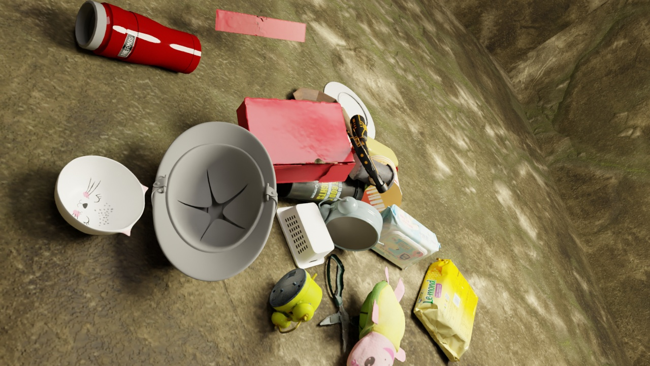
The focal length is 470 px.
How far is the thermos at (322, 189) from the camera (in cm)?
99.5
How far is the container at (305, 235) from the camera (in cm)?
92.0
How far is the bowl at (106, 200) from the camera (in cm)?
63.9
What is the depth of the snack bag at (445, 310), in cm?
115.9
